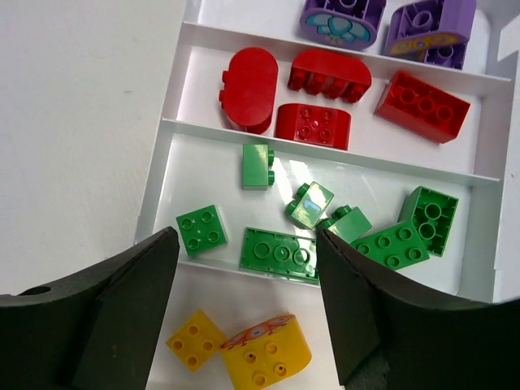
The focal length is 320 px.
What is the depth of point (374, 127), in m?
0.273
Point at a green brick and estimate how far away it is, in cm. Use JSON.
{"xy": [431, 209], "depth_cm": 25.3}
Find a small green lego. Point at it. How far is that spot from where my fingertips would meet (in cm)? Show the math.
Where the fingertips would meet: pixel (246, 235), depth ≈ 14.9 cm
Small green lego: pixel (201, 227), depth ≈ 24.7 cm
Forward = object depth − fingertip depth = 24.7 − 14.9 = 9.8 cm
Right of the fingertips ≈ -4.0 cm
Down from the fingertips ≈ 0.5 cm
Straight-line distance = √(forward² + right² + down²) = √(9.8² + (-4.0)² + 0.5²) = 10.6 cm
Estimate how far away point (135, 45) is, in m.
0.281
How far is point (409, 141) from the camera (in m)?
0.272
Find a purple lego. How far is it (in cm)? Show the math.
Location: (344, 23)
Opposite edges: (301, 24), (379, 24)
Apparent size = 379 − 301 = 78 px
Actual size ≈ 6.3 cm
Depth = focal length × actual size / apparent size = 320 × 6.3 / 78 = 25.8 cm
